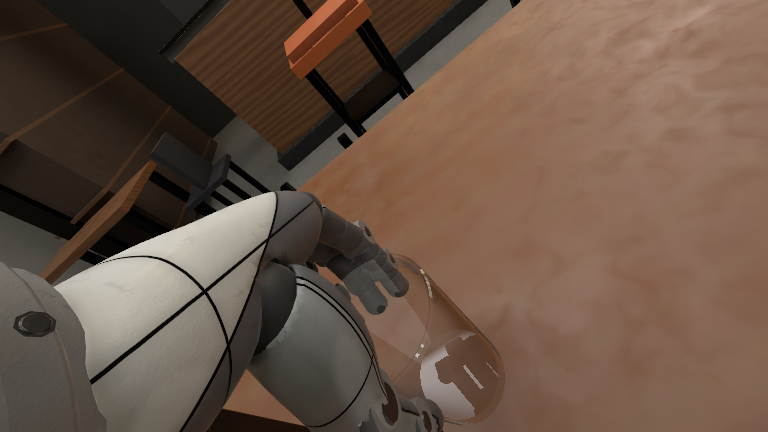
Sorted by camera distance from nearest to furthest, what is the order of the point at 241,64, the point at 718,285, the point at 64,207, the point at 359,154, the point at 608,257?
the point at 718,285, the point at 608,257, the point at 359,154, the point at 241,64, the point at 64,207

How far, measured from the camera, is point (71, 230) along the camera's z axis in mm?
2460

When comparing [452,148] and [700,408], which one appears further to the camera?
[452,148]

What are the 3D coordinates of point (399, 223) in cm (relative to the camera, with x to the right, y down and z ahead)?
(1.7, 0.8, 34.9)

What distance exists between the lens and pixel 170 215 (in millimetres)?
2772

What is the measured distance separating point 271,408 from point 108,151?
3.28 m

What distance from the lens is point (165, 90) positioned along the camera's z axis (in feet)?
16.61

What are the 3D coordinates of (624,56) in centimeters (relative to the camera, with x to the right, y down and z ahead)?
(22.5, -14.9, 29.9)

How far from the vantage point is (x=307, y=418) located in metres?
0.09

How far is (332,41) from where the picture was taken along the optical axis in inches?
52.03

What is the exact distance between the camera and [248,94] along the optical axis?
2345 millimetres

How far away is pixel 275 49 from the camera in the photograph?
222.9 centimetres

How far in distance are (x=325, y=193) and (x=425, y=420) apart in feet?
1.28

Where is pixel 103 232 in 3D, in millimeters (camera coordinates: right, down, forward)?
(-1714, 101, 1957)

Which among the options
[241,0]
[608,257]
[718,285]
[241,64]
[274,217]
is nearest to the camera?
[274,217]

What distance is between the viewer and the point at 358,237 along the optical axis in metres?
0.17

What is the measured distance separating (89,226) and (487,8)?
3.20m

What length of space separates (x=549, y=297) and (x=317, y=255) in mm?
158

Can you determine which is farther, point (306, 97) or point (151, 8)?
point (151, 8)

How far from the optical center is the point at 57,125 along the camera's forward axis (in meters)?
2.41

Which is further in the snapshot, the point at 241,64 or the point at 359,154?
the point at 241,64

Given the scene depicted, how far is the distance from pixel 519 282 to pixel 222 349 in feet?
0.72

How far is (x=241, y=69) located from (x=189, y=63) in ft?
1.05
